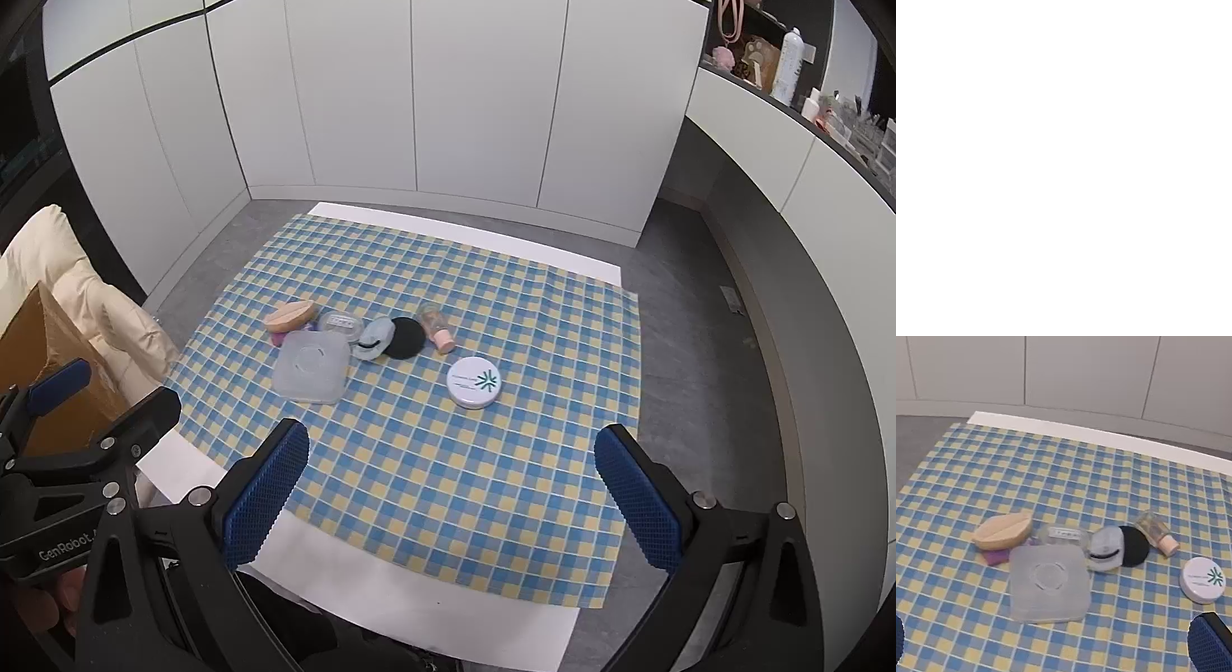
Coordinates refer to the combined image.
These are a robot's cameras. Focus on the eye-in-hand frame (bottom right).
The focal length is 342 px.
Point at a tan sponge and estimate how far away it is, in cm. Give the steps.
Location: (1004, 529)
Endpoints: (971, 536), (1032, 528)
Apparent span = √((1032 − 971)² + (536 − 528)²) = 62 px
True span ≈ 6.8 cm
Depth = focal length × true span ÷ apparent span = 342 × 6.8 ÷ 62 = 37.5 cm
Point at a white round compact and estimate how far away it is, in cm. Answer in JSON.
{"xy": [1203, 579], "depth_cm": 35.4}
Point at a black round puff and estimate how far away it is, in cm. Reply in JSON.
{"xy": [1134, 546], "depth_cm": 38.6}
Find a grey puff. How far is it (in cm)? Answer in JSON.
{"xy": [1107, 551], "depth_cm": 37.2}
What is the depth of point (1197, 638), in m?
0.099
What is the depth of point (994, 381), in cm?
124.5
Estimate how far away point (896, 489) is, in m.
1.099
